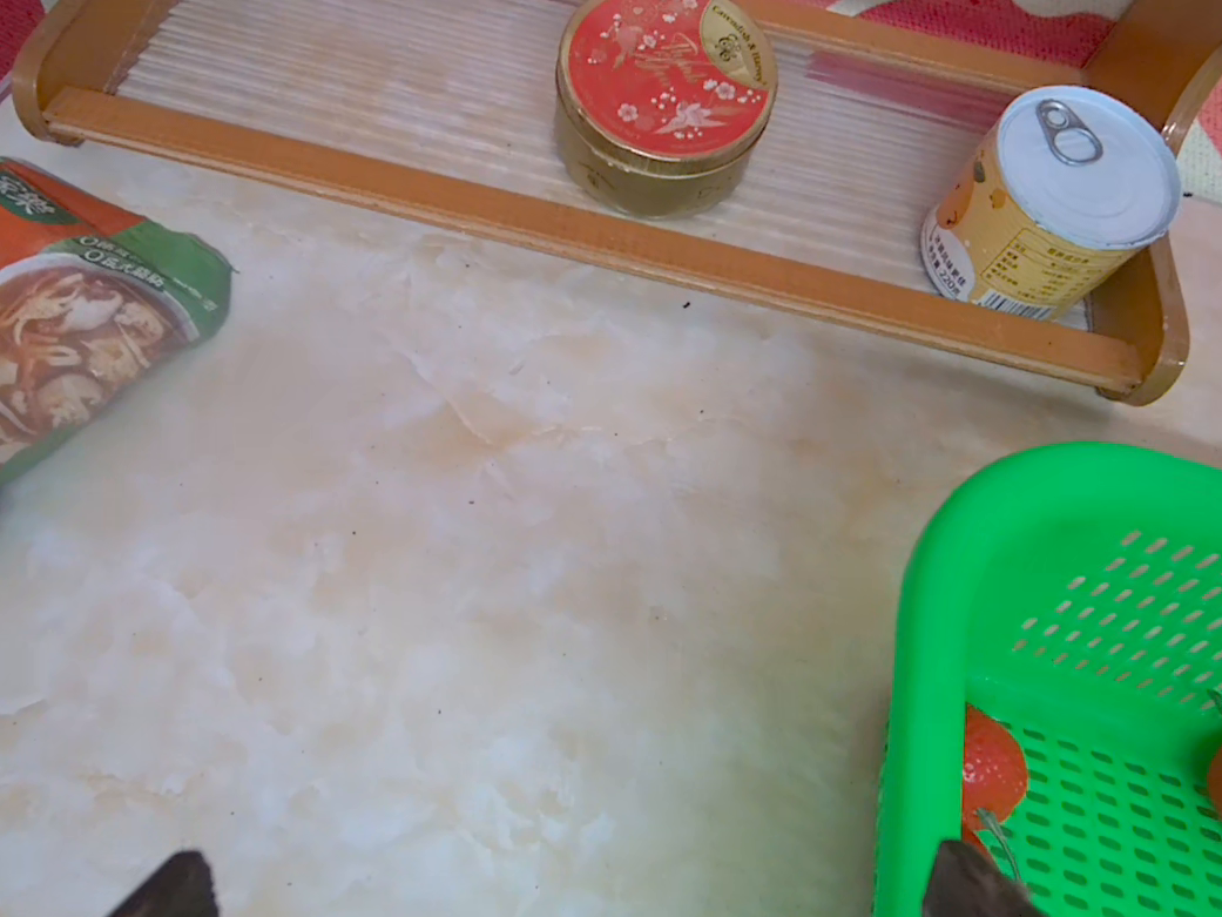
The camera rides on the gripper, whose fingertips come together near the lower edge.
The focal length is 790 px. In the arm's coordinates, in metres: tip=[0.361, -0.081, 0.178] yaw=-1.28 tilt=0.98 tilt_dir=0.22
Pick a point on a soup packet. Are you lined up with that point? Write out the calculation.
Soup packet: at (28, 296)
Where the gripper would land, going straight down: (498, 899)
Error right in the picture ≈ -0.184 m
Error up in the picture ≈ 0.185 m
Picture right, in the arm's axes = (cos(yaw), sin(yaw)) = (cos(-1.28), sin(-1.28)) = (0.287, -0.958)
Picture up, in the arm's axes = (-sin(yaw), cos(yaw)) = (0.958, 0.287)
Move = error right × picture right + error up × picture up = -0.184 × (0.287, -0.958) + 0.185 × (0.958, 0.287) = (0.124, 0.229) m
New position = tip + move = (0.361, -0.081) + (0.124, 0.229) = (0.485, 0.148) m
Length of the move = √(0.124² + 0.229²) = 0.260 m
Lined up (within 0.02 m)? 0.260 ≥ 0.02, so no
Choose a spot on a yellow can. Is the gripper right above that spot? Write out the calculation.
Yellow can: at (1069, 194)
Where the gripper would land, going straight down: (498, 899)
Error right in the picture ≈ 0.213 m
Error up in the picture ≈ 0.227 m
Picture right, in the arm's axes = (cos(yaw), sin(yaw)) = (cos(-1.28), sin(-1.28)) = (0.287, -0.958)
Picture up, in the arm's axes = (-sin(yaw), cos(yaw)) = (0.958, 0.287)
Move = error right × picture right + error up × picture up = 0.213 × (0.287, -0.958) + 0.227 × (0.958, 0.287) = (0.279, -0.139) m
New position = tip + move = (0.361, -0.081) + (0.279, -0.139) = (0.640, -0.220) m
Length of the move = √(0.279² + (-0.139)²) = 0.312 m
Lined up (within 0.02 m)? 0.312 ≥ 0.02, so no
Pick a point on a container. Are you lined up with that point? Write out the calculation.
Container: at (662, 56)
Where the gripper would land, going straight down: (498, 899)
Error right in the picture ≈ 0.059 m
Error up in the picture ≈ 0.307 m
Picture right, in the arm's axes = (cos(yaw), sin(yaw)) = (cos(-1.28), sin(-1.28)) = (0.287, -0.958)
Picture up, in the arm's axes = (-sin(yaw), cos(yaw)) = (0.958, 0.287)
Move = error right × picture right + error up × picture up = 0.059 × (0.287, -0.958) + 0.307 × (0.958, 0.287) = (0.311, 0.032) m
New position = tip + move = (0.361, -0.081) + (0.311, 0.032) = (0.672, -0.049) m
Length of the move = √(0.311² + 0.032²) = 0.313 m
Lined up (within 0.02 m)? 0.313 ≥ 0.02, so no
